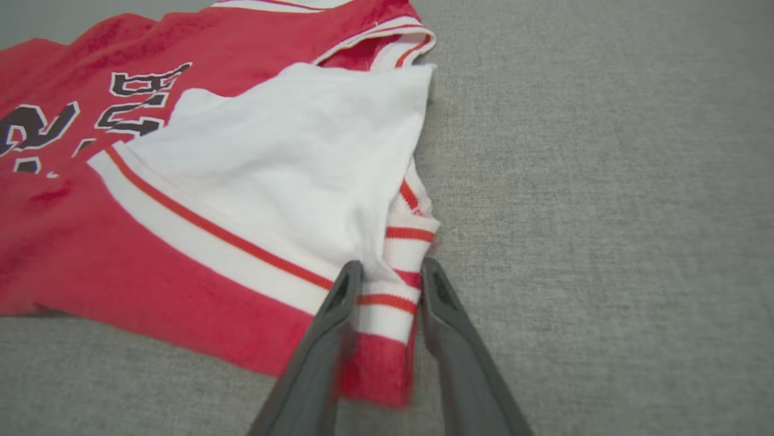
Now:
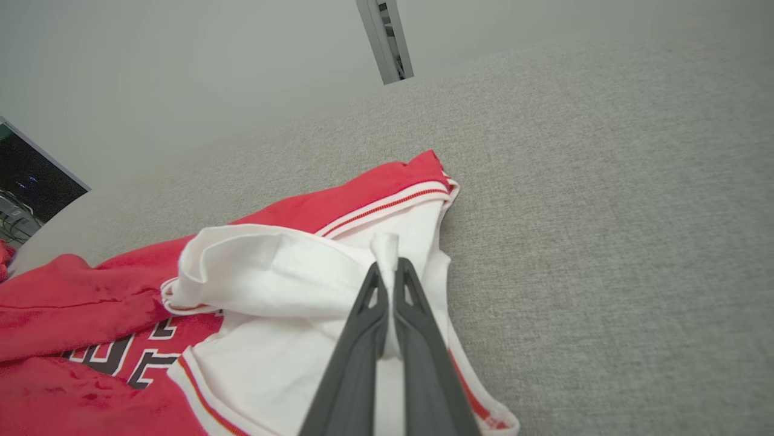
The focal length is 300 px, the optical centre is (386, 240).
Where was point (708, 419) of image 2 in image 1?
[702, 381]
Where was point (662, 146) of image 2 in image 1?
[678, 79]
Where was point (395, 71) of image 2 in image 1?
out of view
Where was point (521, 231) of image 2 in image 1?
[506, 144]
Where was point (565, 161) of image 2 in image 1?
[568, 77]
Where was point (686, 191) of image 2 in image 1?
[699, 127]
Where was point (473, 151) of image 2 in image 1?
[462, 53]
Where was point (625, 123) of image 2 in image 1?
[640, 50]
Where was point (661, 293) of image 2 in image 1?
[662, 232]
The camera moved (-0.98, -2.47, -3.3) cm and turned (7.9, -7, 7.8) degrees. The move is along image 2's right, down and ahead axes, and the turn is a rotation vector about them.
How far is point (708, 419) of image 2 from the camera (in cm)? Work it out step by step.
Same point in image 1: (702, 381)
Lens distortion: too large to triangulate
Estimated depth ≈ 9.1 cm
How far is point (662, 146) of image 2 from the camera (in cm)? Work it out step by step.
Same point in image 1: (678, 79)
Lens distortion: too large to triangulate
Estimated depth ≈ 16.0 cm
